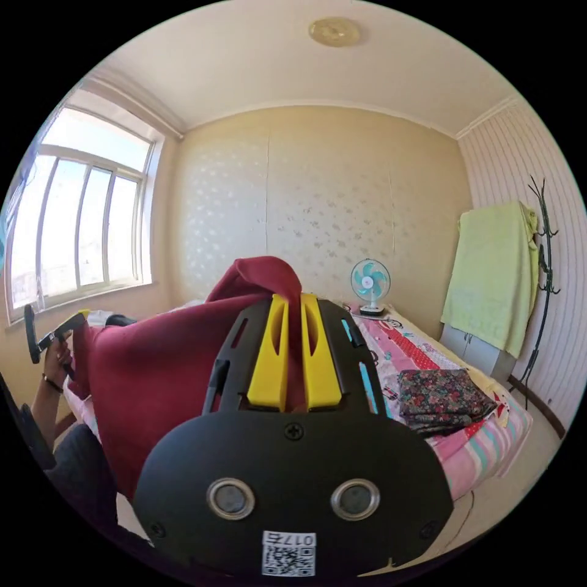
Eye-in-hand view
Prompt: I need to know: is the spot at pixel (438, 320) over 0.9 m from the camera? Yes or no?
Response: yes

Prompt: Is the spot at pixel (280, 178) nearer to the camera than the spot at pixel (413, 409), or the other way round? Reply in plain English.
Response: The spot at pixel (413, 409).

Prompt: What depth does the camera see the spot at pixel (396, 227) at? In meters, please. Reply in plain English.
Response: The depth is 1.61 m.

